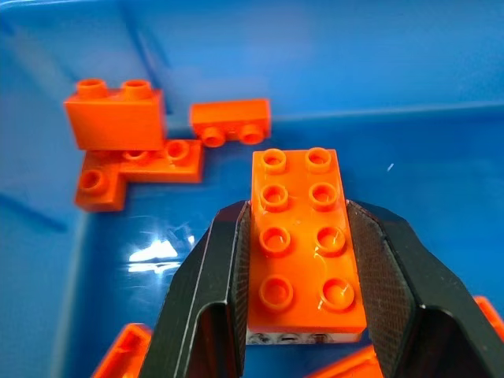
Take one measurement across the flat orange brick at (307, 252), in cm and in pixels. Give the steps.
Physical size ≈ 6.4 cm
Opposite edges: (307, 150), (307, 342)
Size in pixels = 342 - 150 = 192 px
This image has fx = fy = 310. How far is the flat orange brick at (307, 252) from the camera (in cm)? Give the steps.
Distance from the camera = focal length * physical size / size in pixels = 310 * 6.4 / 192 = 10.3 cm
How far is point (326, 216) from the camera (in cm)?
10.1
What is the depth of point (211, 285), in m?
0.064
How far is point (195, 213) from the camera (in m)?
0.124
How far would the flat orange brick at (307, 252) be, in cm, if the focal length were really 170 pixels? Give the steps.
Distance from the camera = focal length * physical size / size in pixels = 170 * 6.4 / 192 = 5.7 cm
